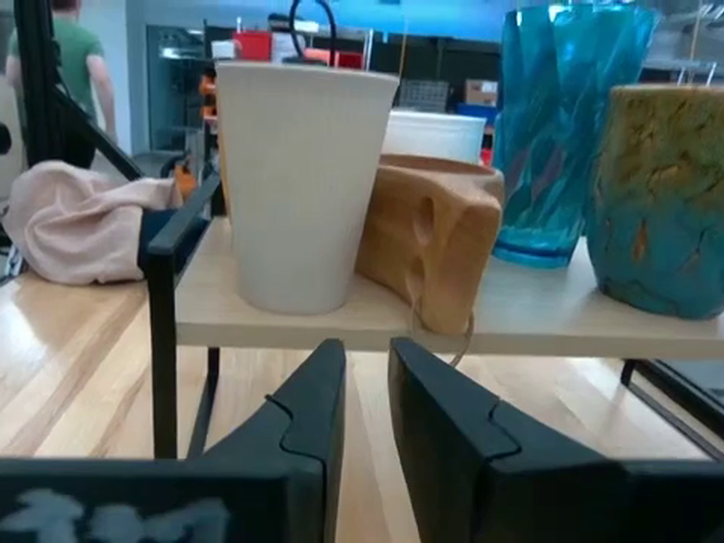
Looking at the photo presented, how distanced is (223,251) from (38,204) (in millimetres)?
463

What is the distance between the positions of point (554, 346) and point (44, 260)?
60.7cm

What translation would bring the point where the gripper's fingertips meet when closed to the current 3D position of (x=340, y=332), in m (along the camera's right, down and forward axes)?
(-0.011, 0.008, 0.109)

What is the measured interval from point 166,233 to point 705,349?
0.884 feet

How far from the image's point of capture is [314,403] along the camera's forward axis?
7.2 cm

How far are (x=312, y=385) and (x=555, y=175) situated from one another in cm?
30.0

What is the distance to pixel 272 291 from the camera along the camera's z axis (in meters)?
0.22

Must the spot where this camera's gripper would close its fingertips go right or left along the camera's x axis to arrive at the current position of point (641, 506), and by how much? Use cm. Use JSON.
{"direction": "right", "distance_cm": 2.0}

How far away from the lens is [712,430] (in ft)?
1.43

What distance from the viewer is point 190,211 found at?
25.1 centimetres

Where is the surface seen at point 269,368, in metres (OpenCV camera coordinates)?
(-0.089, 0.092, 0.455)

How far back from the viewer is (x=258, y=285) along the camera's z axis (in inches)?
8.77

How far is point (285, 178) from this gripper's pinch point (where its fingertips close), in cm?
11.2

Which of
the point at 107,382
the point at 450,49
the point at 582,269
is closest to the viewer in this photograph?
the point at 582,269

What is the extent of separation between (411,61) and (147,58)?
256.6cm

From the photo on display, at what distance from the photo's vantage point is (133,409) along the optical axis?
37.0cm

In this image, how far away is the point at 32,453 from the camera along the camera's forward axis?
0.31 meters

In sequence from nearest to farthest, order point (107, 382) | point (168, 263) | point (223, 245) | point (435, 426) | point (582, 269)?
point (435, 426) → point (168, 263) → point (223, 245) → point (582, 269) → point (107, 382)

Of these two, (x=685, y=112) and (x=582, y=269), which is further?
(x=582, y=269)

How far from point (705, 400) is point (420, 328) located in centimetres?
36.5

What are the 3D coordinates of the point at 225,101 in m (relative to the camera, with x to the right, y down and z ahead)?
(-0.057, -0.070, 0.197)

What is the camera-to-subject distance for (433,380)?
0.270 ft

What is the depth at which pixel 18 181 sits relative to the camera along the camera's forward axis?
604 mm

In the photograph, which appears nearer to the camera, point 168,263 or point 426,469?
point 426,469

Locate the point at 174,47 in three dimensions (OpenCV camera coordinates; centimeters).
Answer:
(-184.9, -220.1, 462.4)

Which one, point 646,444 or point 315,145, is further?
point 646,444

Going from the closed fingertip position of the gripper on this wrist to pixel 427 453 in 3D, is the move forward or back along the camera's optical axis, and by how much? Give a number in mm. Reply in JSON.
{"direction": "back", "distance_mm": 31}
